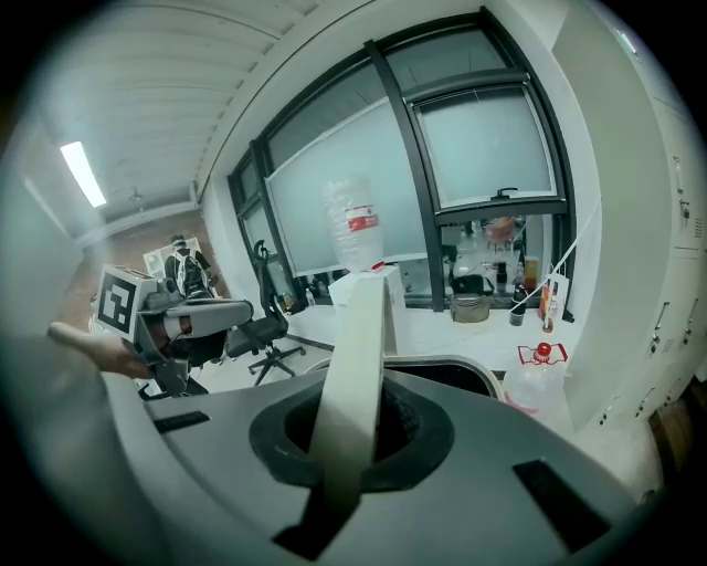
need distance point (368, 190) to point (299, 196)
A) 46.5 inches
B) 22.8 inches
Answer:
A
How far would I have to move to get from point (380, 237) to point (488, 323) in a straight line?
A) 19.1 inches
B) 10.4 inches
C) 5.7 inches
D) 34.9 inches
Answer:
D
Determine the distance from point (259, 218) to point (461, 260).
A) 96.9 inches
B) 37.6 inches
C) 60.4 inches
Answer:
A
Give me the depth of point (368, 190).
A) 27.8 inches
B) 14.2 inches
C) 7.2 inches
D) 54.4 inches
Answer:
A
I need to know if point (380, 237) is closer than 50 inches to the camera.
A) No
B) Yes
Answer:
B
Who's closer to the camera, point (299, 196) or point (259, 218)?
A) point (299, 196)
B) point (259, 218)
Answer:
A
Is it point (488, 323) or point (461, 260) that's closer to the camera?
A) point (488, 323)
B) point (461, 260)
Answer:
A
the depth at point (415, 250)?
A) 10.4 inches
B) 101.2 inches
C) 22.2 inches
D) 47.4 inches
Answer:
D
